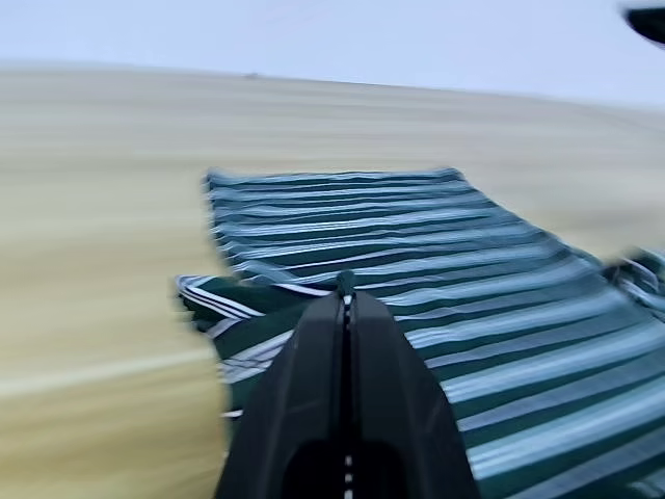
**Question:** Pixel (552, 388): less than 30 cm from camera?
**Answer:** yep

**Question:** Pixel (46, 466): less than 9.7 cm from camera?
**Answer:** nope

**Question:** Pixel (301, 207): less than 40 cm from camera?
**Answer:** yep

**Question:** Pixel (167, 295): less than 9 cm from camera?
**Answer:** nope

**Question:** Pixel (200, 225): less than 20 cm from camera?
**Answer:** nope

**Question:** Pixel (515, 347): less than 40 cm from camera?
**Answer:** yep

